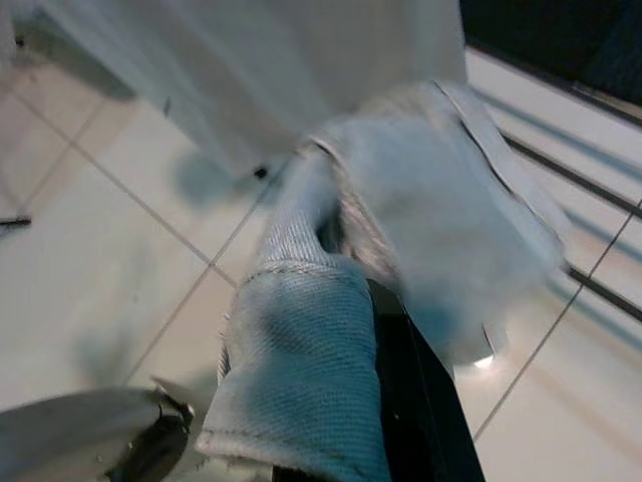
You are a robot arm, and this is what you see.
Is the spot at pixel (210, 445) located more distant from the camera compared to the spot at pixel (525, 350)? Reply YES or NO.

NO.

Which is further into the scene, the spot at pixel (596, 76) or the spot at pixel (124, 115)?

The spot at pixel (124, 115) is deeper.

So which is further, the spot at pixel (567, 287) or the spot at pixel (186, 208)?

The spot at pixel (186, 208) is the more distant one.

